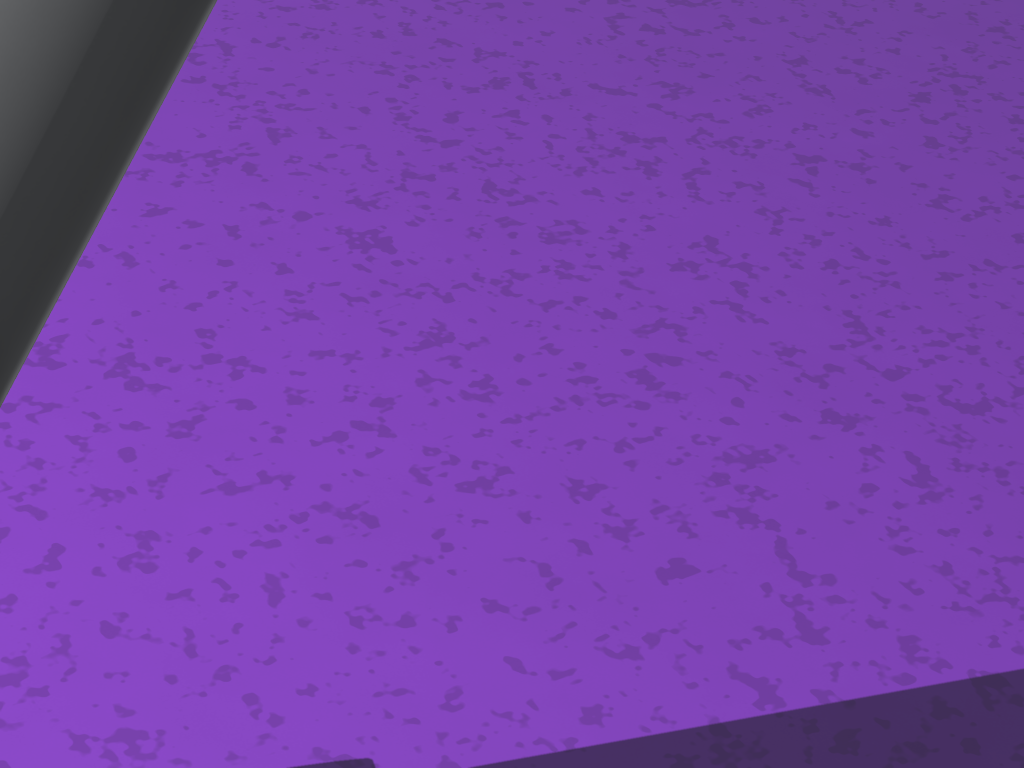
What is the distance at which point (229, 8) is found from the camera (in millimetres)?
1102

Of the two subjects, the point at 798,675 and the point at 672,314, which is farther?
the point at 672,314

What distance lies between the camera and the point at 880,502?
2.612ft

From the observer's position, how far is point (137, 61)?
0.451 m

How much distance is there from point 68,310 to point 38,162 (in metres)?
0.408

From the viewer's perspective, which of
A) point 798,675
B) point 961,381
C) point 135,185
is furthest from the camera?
point 135,185

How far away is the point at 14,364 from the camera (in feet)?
1.596

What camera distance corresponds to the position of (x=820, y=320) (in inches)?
35.40

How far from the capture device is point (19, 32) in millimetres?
443

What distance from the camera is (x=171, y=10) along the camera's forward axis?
0.449 metres

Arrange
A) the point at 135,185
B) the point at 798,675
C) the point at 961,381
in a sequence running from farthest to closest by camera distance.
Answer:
1. the point at 135,185
2. the point at 961,381
3. the point at 798,675

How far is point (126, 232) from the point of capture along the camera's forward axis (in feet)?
2.984

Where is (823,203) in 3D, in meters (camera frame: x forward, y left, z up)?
(0.984, -0.131, 0.076)

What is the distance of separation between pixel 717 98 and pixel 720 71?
31 mm

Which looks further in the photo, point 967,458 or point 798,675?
point 967,458

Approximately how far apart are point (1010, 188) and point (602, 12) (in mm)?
234

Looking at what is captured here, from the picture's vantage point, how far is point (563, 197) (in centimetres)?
96.8

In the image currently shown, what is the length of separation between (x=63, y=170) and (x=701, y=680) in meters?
0.316

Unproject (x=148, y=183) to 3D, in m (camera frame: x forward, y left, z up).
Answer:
(0.946, 0.147, 0.081)

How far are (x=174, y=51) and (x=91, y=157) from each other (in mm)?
27

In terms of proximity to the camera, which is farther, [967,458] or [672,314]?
[672,314]

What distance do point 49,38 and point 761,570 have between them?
377 millimetres

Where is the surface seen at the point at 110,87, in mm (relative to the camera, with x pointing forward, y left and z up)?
(452, 78, 57)
